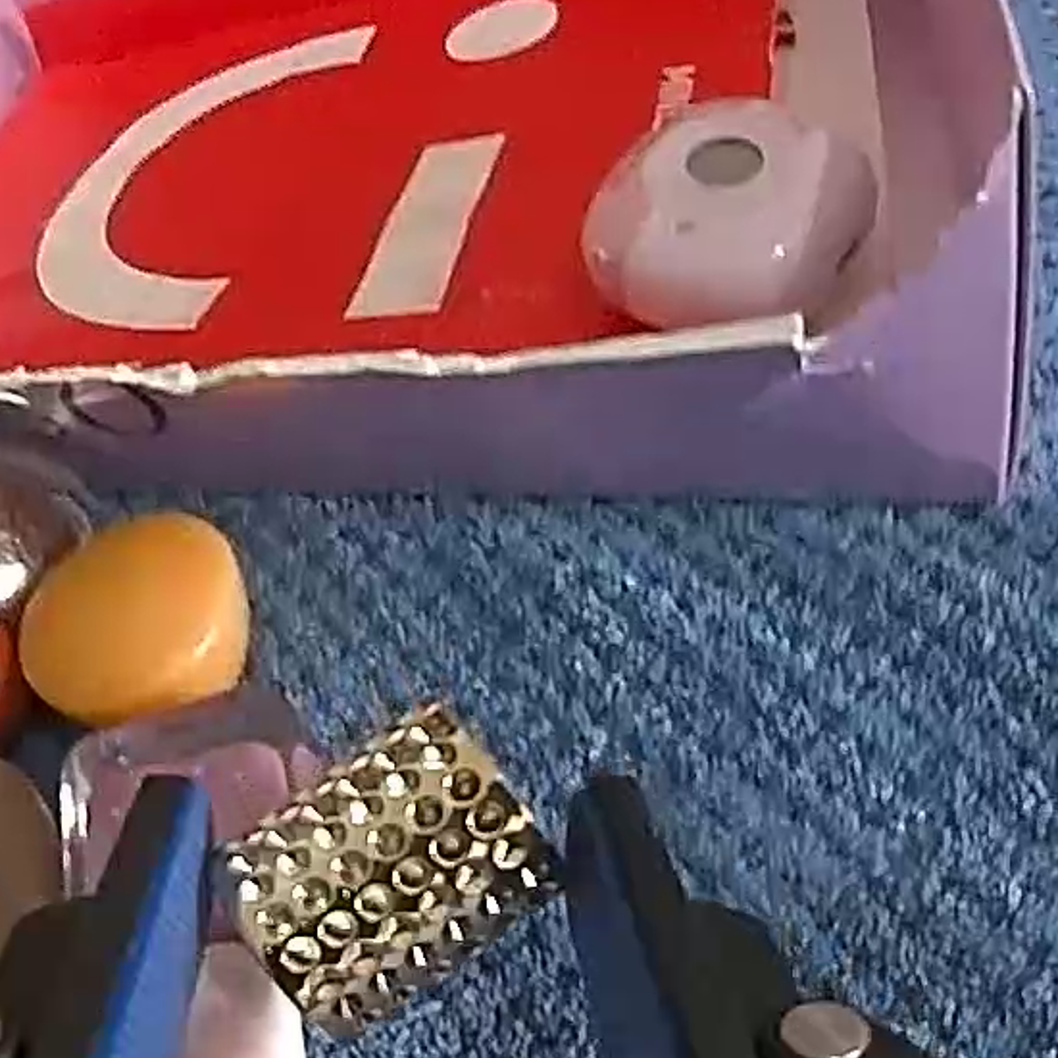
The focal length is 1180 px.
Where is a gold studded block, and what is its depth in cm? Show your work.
Location: (385, 874)
Opposite edges: (266, 962), (505, 784)
Size in the image = sqrt((505 - 266)^2 + (962 - 784)^2) = 298 px
Actual size ≈ 3.1 cm
Distance from the camera = focal length * actual size / size in the image = 1180 * 3.1 / 298 = 12.3 cm
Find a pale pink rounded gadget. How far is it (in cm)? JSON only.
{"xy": [739, 204], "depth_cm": 17.9}
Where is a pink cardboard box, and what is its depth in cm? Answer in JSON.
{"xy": [899, 387], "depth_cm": 14.0}
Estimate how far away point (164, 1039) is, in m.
0.092
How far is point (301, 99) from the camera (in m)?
0.309
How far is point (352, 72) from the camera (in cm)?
31.1
